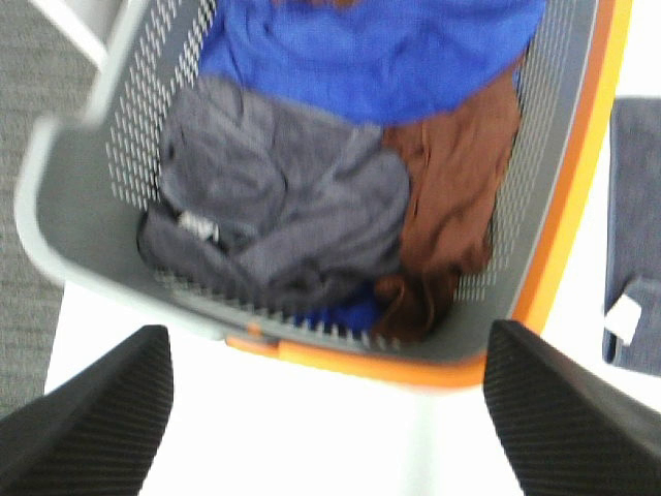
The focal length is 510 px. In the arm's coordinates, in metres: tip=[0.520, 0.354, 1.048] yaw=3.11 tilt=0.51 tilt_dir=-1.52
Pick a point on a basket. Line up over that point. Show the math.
Basket: at (86, 190)
Where the gripper would land: (335, 318)
Error right in the picture: about -0.142 m
Error up in the picture: about 0.074 m
Picture right, in the arm's axes = (cos(yaw), sin(yaw)) = (cos(3.11), sin(3.11)) = (-1.000, 0.032)
Picture up, in the arm's axes = (-sin(yaw), cos(yaw)) = (-0.032, -1.000)
Move = error right * picture right + error up * picture up = -0.142 * (-1.000, 0.032) + 0.074 * (-0.032, -1.000) = (0.140, -0.079) m
New position = tip + move = (0.520, 0.354) + (0.140, -0.079) = (0.660, 0.275) m
Distance to move = sqrt(0.140^2 + (-0.079)^2) = 0.161 m
Already lined up (within 0.02 m)? 0.161 >= 0.02, so no
